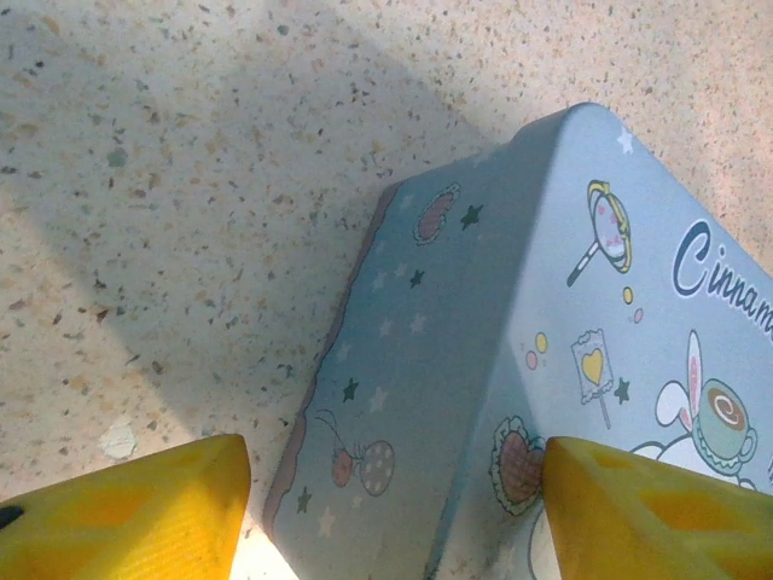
What does the arm have to do, in the gripper's frame, to bring its fingertips to the pale blue cartoon-printed tin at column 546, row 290 (m)?
Answer:
Right: 0.030 meters, up: 0.031 meters and forward: 0.015 meters
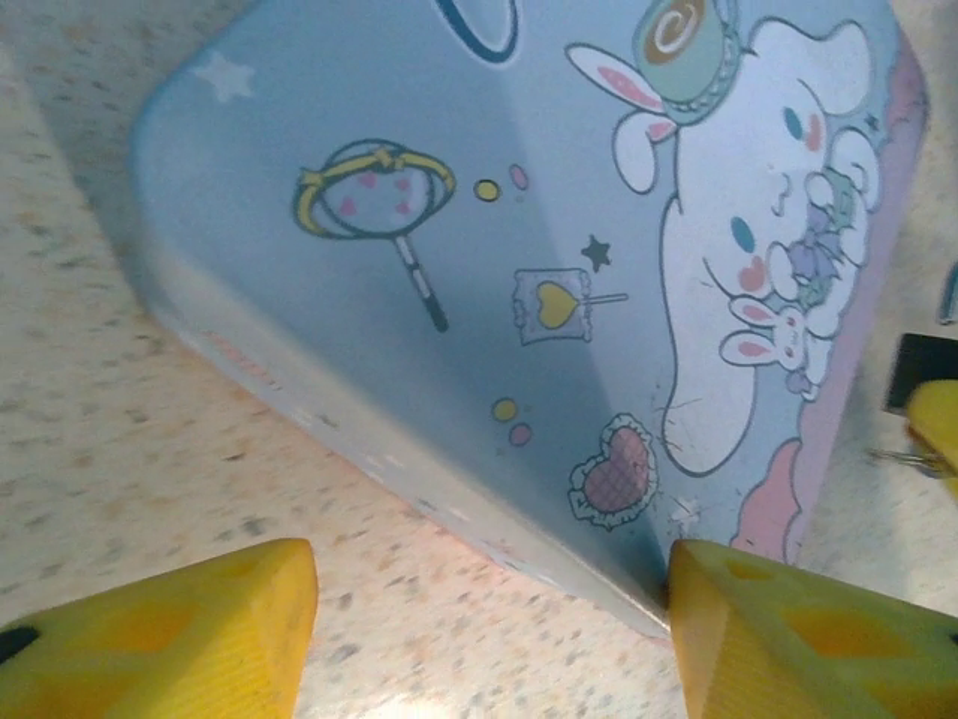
What does the arm have to do, in the gripper's frame, to bring its fingertips to the pale blue cartoon-printed tin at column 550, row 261 (m)?
Answer:
Right: 0.009 meters, up: 0.045 meters and forward: 0.020 meters
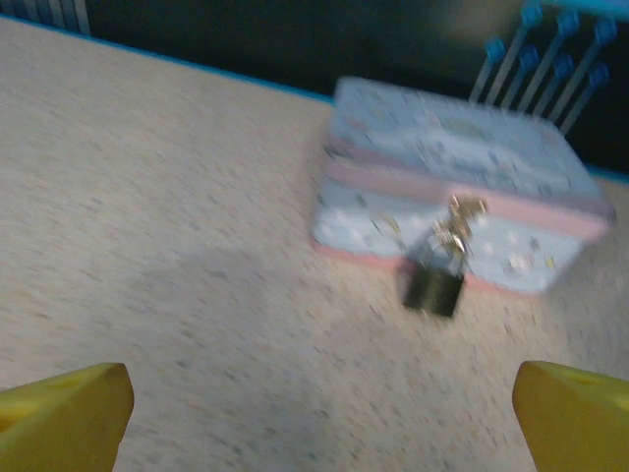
What does the arm have to do, in the gripper's frame, to bring its fingertips to the pastel cartoon-printed tin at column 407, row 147 (m)?
Answer:
Right: 0.054 meters, up: 0.019 meters and forward: 0.168 meters
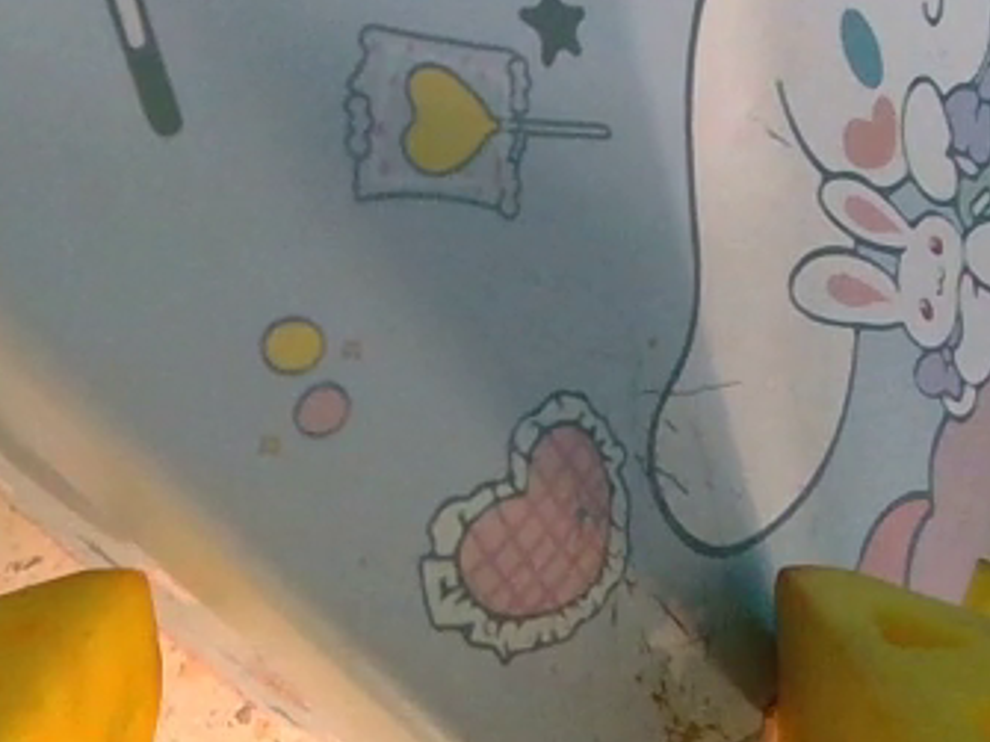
What does the arm have to do, in the gripper's frame, to bring its fingertips to the pale blue cartoon-printed tin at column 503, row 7 (m)?
Answer:
Right: 0.003 meters, up: 0.049 meters and forward: 0.010 meters
